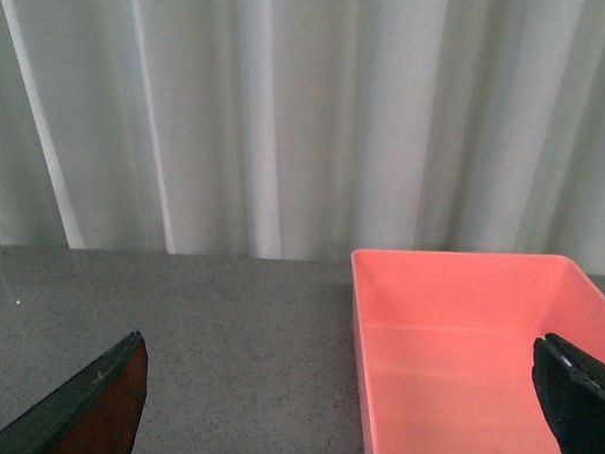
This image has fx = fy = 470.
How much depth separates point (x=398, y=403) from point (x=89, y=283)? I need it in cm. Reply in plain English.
18.8 centimeters.
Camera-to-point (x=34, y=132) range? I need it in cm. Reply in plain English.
64.1 centimeters from the camera.
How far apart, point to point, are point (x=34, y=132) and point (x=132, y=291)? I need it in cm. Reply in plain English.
That's roughly 26.4 centimeters.
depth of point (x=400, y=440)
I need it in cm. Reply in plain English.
Approximately 41.2 centimeters.
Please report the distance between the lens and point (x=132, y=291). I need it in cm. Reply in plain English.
Close to 62.2 centimeters.
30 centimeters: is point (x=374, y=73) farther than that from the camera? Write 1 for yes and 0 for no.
1
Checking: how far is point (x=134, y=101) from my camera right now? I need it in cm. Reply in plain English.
The depth is 62.7 centimeters.
